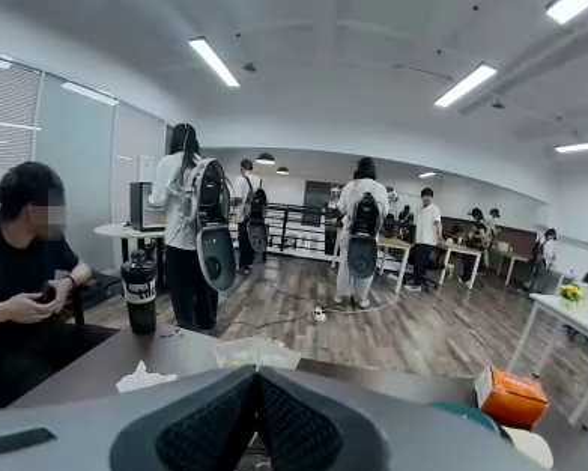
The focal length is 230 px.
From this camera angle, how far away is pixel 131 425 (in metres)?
0.040

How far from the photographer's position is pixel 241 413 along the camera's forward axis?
8.3 cm

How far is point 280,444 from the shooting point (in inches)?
3.02

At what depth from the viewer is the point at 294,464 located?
6.6cm
